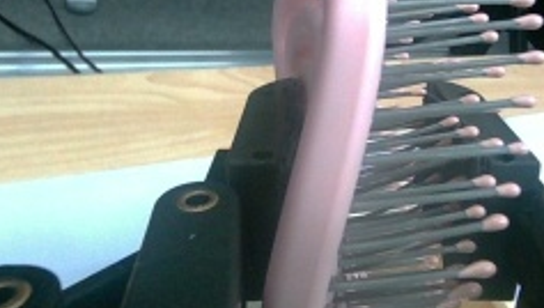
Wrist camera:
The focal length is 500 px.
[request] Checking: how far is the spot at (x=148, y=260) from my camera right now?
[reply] I'd estimate 6.4 centimetres.
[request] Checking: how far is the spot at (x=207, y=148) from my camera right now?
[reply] I'd estimate 34.1 centimetres.
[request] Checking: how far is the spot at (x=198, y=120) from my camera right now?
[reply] I'd estimate 35.3 centimetres.
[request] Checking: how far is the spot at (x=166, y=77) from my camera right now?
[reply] I'd estimate 37.4 centimetres.
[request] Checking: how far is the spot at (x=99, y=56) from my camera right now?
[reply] I'd estimate 120.1 centimetres.
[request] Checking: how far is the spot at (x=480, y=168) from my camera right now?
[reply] I'd estimate 8.2 centimetres.
